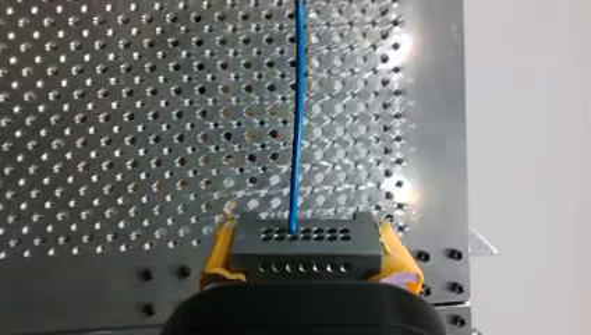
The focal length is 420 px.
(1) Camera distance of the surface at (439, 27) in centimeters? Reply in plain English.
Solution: The distance from the camera to the surface at (439, 27) comes out to 36.8 cm.
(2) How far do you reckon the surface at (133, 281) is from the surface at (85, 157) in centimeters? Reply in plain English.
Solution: The Euclidean distance from the surface at (133, 281) to the surface at (85, 157) measures 11.2 cm.
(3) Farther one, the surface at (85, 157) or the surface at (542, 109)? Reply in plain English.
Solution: When the surface at (85, 157) and the surface at (542, 109) are compared by camera distance, the farther is the surface at (542, 109).
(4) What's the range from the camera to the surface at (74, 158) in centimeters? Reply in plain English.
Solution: The z-distance from the camera to the surface at (74, 158) is 35.4 cm.
